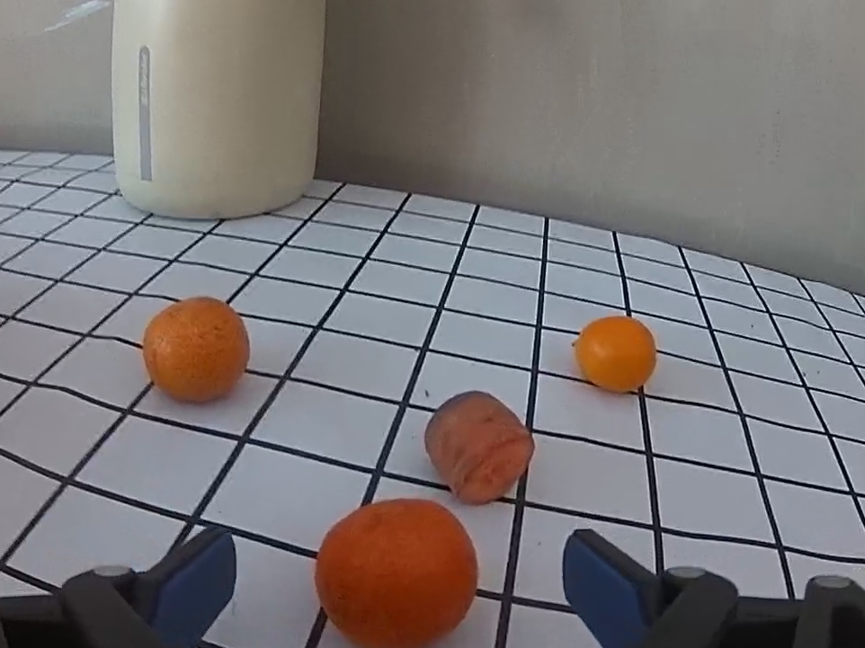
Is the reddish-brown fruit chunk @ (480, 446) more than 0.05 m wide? nope
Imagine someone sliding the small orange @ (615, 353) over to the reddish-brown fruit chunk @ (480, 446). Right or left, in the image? left
